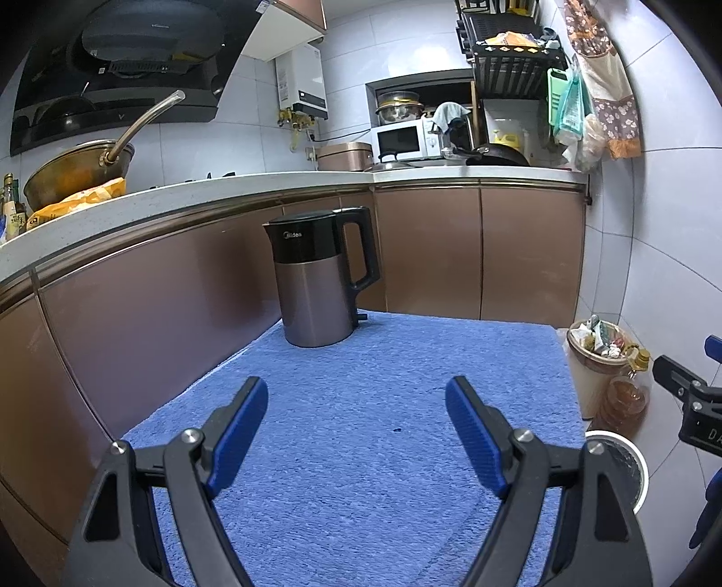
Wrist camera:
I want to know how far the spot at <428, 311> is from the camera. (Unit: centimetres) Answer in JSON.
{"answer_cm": 125.4}

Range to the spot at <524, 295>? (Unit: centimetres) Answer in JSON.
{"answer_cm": 102.6}

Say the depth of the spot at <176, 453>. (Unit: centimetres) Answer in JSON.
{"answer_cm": 6.1}

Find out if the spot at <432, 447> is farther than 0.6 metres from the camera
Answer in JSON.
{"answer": false}

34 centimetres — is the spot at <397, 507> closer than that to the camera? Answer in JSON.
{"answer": true}

